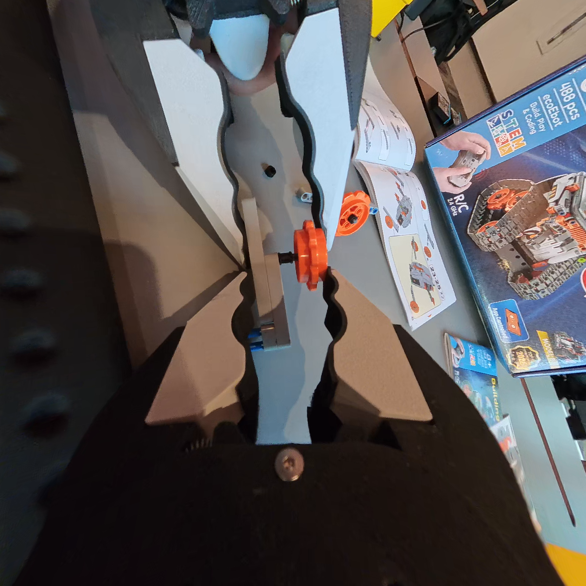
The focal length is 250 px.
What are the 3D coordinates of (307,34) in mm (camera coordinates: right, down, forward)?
(6, -100, 95)

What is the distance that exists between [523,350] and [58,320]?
0.426m

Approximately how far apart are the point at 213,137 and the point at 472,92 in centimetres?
644.6

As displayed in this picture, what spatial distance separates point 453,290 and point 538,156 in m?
0.170

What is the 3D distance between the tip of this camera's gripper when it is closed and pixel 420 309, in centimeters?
18.1

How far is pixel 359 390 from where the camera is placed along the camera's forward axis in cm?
6.9

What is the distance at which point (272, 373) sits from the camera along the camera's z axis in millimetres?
150

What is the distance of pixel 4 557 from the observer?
0.067m

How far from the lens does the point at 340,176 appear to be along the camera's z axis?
0.407 feet

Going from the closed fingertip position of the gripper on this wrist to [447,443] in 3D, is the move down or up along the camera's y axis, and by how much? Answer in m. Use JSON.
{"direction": "down", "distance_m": 0.048}

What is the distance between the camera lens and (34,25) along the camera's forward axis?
10.5cm

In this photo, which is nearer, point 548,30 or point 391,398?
point 391,398

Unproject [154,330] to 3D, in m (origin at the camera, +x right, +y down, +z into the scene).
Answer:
(-0.067, 0.018, 0.119)

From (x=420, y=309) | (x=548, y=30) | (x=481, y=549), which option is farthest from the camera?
(x=548, y=30)

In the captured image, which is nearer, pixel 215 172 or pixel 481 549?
pixel 481 549

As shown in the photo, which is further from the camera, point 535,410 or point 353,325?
point 535,410

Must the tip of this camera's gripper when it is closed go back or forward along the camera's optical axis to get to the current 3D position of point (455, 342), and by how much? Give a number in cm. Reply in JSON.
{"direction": "forward", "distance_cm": 13.0}

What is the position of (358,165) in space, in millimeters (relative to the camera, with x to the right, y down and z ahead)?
(67, -132, 254)

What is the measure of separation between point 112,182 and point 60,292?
2.61 inches

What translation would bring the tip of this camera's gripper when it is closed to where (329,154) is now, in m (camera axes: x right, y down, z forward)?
(0.019, -0.053, -0.036)

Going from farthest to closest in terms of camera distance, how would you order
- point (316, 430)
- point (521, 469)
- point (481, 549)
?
point (521, 469), point (316, 430), point (481, 549)

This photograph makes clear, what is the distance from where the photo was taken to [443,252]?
1.099ft

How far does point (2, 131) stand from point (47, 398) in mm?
96

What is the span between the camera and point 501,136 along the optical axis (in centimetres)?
28.7

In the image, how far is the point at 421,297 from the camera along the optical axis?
27.1cm

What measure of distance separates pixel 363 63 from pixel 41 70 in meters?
0.134

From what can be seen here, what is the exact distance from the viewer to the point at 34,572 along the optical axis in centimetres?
4.1
